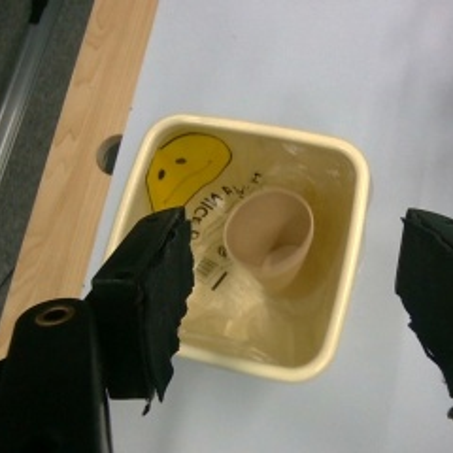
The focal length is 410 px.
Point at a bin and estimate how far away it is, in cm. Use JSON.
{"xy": [357, 180], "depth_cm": 26.0}
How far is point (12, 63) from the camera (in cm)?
129.7
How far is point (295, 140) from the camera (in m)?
0.274
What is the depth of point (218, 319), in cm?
39.3
